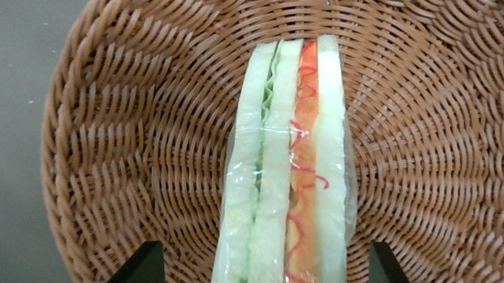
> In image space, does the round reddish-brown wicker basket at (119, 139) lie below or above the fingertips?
The round reddish-brown wicker basket at (119, 139) appears above the fingertips in the frame.
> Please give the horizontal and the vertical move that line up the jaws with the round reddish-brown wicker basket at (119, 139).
9.4 cm left and 4.1 cm up, roughly.
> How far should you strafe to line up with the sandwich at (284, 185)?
Probably 0.8 cm right.
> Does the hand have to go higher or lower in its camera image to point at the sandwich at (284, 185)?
Up, in its own frame.
